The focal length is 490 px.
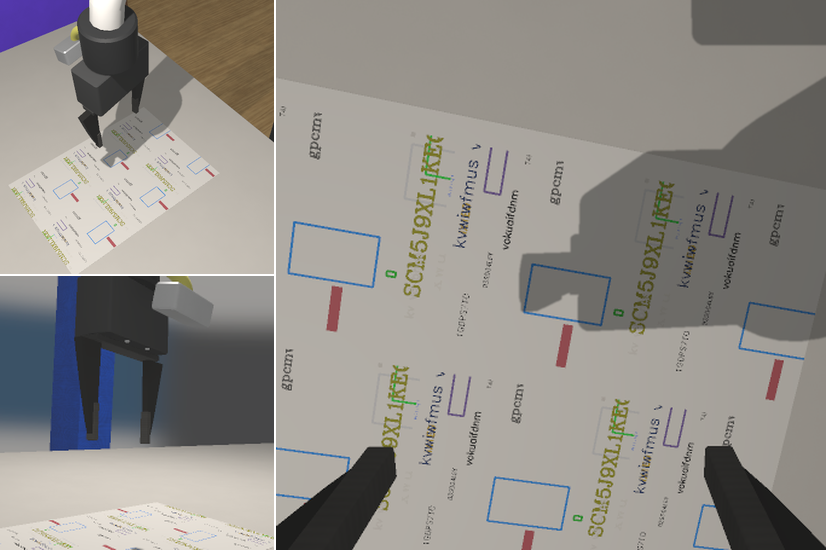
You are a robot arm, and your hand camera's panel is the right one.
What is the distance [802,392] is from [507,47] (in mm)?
212

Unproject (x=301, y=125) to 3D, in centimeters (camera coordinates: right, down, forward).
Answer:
(-10.5, -6.4, 21.4)

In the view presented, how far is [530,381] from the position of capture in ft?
0.755

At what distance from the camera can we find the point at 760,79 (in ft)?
0.701

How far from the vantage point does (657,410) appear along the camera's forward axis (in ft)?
0.765

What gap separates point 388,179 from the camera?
0.713 ft

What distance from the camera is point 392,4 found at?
20.8 cm

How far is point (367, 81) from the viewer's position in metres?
0.212

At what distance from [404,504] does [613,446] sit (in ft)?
0.340

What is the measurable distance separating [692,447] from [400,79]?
0.217 m

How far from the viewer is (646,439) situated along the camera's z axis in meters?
0.235

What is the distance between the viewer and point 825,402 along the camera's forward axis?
0.768ft

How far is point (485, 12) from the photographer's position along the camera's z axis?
20.9cm

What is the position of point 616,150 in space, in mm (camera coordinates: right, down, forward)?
(29, -56, 217)

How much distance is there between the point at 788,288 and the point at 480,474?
0.172 meters

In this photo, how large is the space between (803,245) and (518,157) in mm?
139

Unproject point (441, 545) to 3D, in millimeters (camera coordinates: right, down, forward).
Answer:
(-52, 132, 240)

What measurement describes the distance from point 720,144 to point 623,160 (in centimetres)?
4.5
